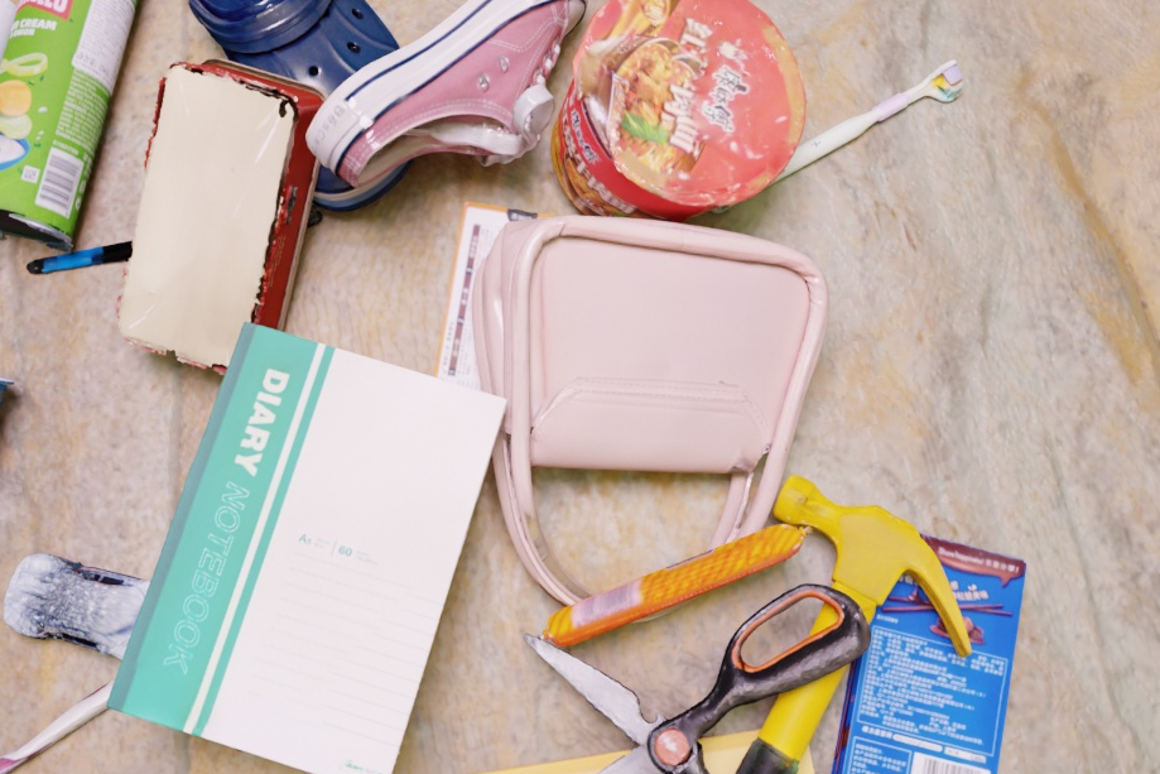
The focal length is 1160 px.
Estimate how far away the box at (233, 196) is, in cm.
66.7
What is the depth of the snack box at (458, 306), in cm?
71.6
